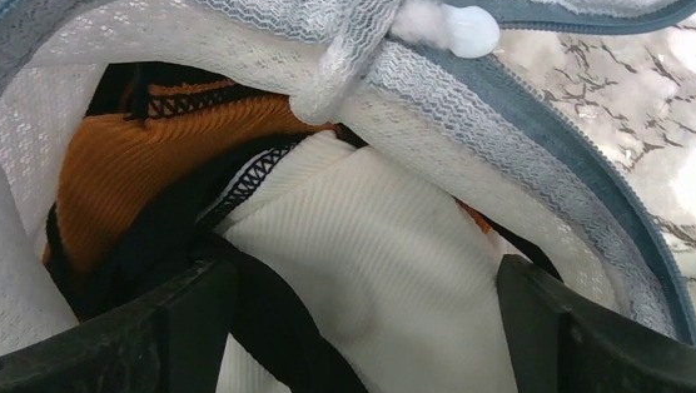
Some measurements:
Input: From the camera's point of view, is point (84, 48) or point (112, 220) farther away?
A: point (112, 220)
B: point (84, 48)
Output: A
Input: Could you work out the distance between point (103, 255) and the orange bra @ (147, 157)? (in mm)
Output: 33 millimetres
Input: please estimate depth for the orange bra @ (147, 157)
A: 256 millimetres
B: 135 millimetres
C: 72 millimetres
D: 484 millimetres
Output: B
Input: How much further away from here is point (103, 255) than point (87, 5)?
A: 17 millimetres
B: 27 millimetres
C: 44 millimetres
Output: C
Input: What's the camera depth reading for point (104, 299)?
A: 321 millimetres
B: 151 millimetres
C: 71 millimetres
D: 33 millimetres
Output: B
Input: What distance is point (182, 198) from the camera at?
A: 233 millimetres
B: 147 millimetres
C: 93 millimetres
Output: B
